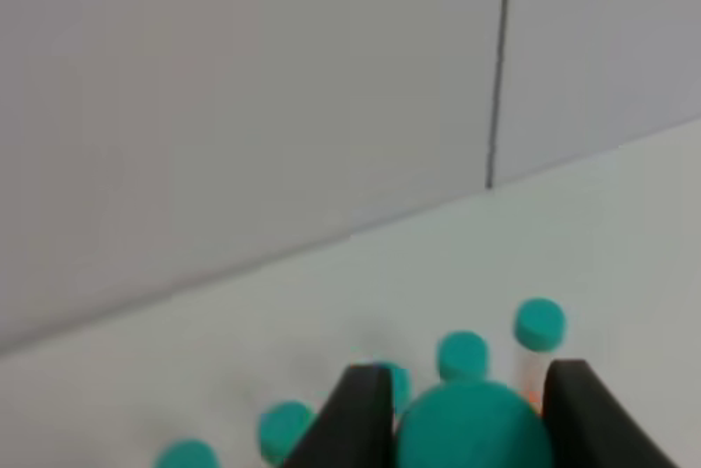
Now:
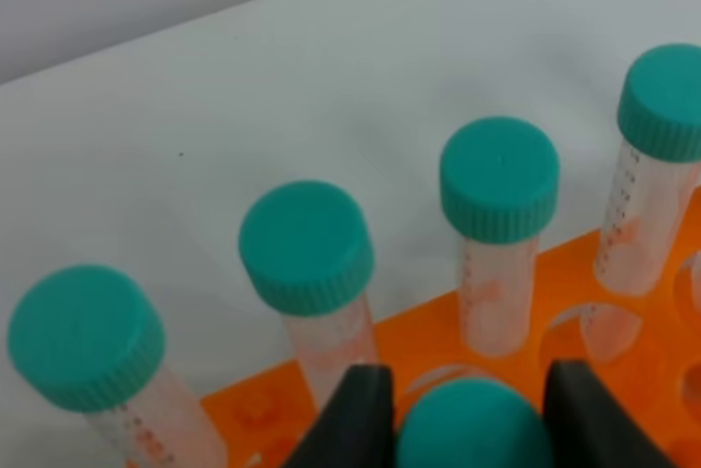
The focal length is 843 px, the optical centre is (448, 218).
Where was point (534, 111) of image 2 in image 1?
hidden
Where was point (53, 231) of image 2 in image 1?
out of view
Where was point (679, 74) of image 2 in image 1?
hidden
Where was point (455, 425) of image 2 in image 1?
moved
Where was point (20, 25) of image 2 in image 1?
[10, 345]
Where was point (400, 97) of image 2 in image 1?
[273, 385]
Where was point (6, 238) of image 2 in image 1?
out of view
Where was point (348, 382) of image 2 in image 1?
on the gripper
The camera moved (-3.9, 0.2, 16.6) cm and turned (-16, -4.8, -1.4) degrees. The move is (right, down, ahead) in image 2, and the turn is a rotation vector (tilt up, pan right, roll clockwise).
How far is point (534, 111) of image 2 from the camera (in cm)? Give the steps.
Match in image 1: hidden, so can't triangulate
Depth by eye ~ 31.3 cm
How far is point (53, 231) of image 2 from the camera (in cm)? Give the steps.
Match in image 1: out of view, so can't triangulate
Depth by eye ~ 28.8 cm
